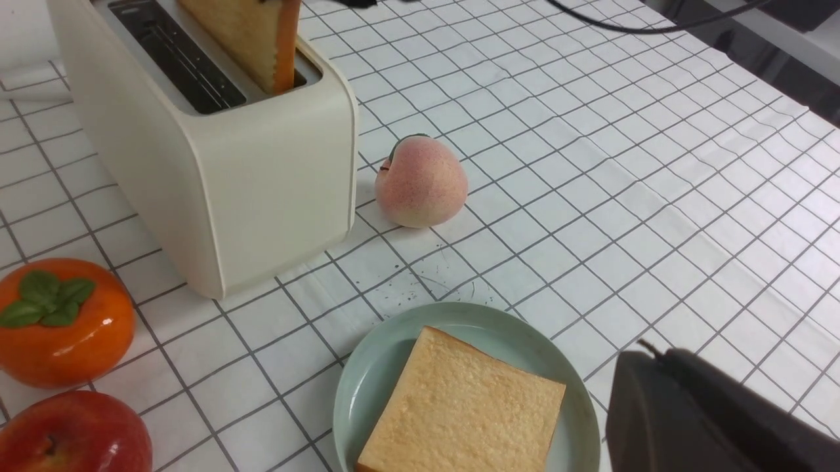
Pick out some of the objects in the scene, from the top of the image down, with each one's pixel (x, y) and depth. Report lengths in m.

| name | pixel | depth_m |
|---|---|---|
| toasted bread slice | [260, 37] | 0.368 |
| pink peach | [422, 183] | 0.491 |
| white toaster | [239, 185] | 0.355 |
| orange persimmon | [65, 322] | 0.362 |
| green plate | [369, 378] | 0.434 |
| toasted bread slice | [453, 406] | 0.391 |
| red apple | [77, 431] | 0.311 |

